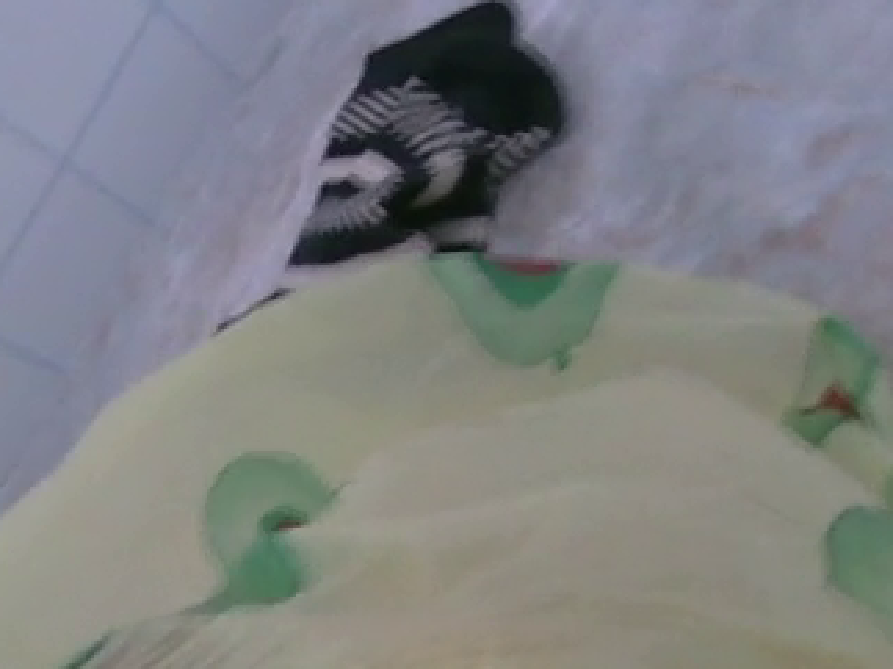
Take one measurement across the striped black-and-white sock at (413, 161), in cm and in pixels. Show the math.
Actual size: about 10.1 cm
Opposite edges: (338, 260), (516, 28)
Size in the image = sqrt((516 - 338)^2 + (260 - 28)^2) = 292 px
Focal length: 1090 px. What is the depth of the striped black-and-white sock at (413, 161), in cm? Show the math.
Distance = focal length * actual size / size in the image = 1090 * 10.1 / 292 = 37.7 cm
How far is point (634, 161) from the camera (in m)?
0.33
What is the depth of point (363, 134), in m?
0.39
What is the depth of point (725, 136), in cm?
31.0
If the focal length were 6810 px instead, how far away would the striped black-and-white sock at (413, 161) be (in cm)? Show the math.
Distance = focal length * actual size / size in the image = 6810 * 10.1 / 292 = 235.6 cm
